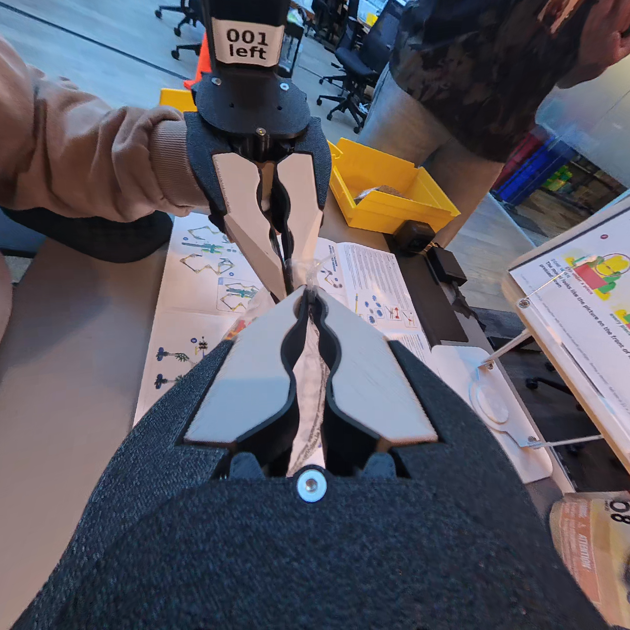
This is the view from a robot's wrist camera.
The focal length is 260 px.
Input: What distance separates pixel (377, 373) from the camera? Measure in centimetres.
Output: Its depth is about 8.2 cm.
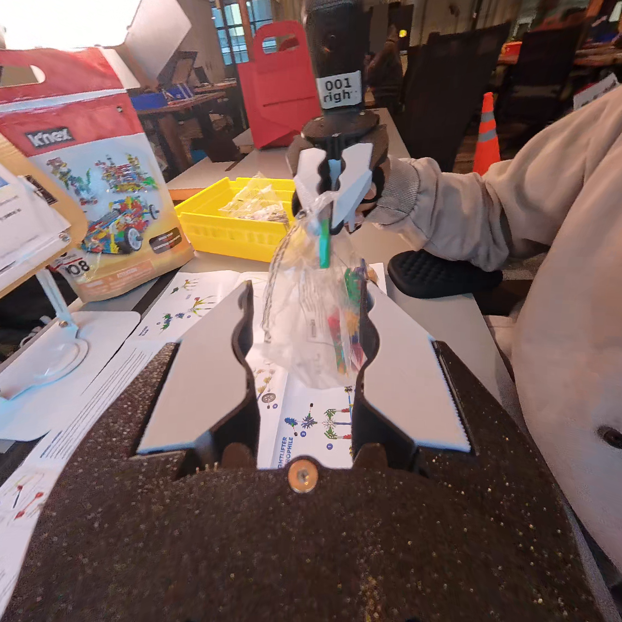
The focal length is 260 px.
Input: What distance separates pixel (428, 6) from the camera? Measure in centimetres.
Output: Its depth is about 444.6 cm.
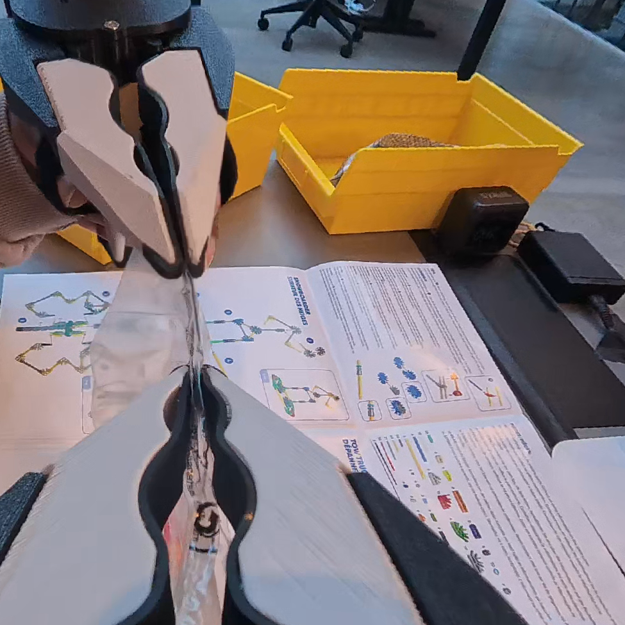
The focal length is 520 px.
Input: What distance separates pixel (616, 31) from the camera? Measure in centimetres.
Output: Its depth is about 527.8 cm.
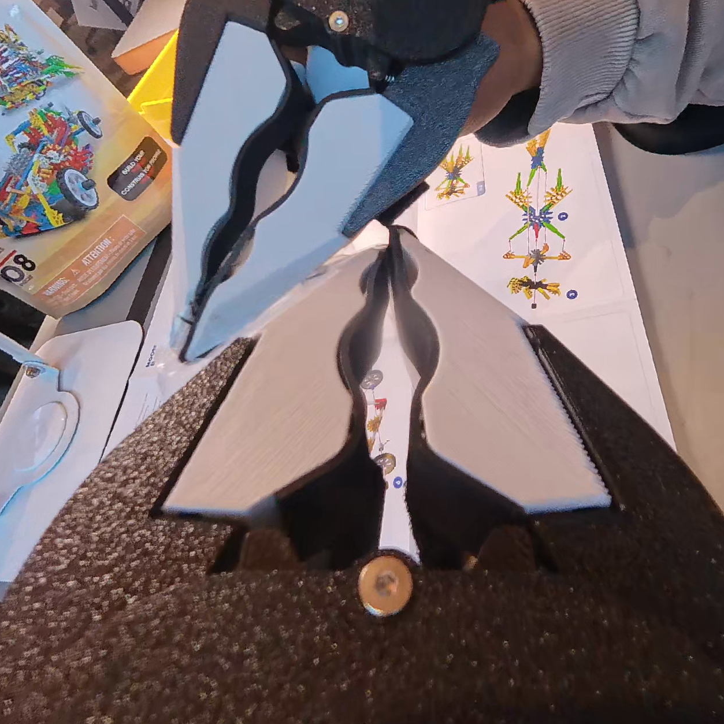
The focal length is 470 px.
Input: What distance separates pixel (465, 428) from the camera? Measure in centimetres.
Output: Its depth is about 7.7 cm.
